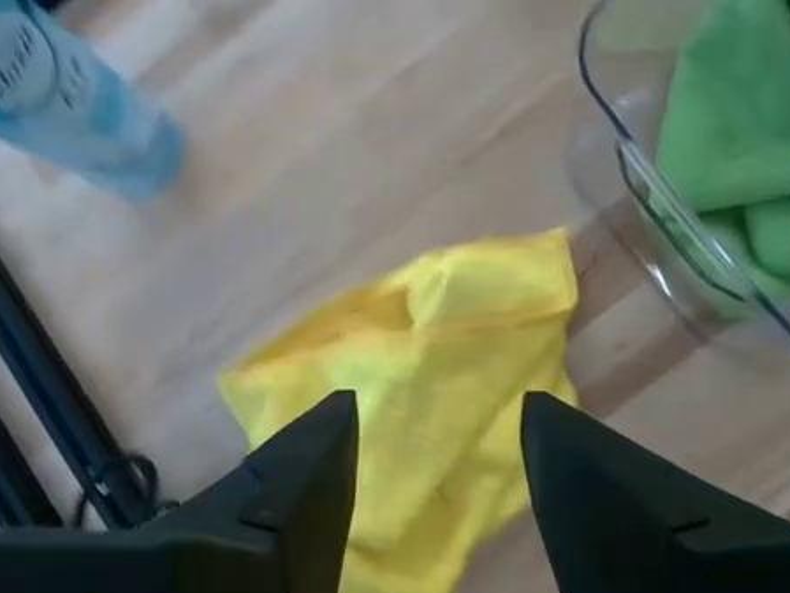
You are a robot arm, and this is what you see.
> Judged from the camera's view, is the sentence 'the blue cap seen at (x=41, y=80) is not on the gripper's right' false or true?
True
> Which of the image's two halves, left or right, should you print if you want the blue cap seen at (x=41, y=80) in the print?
Left
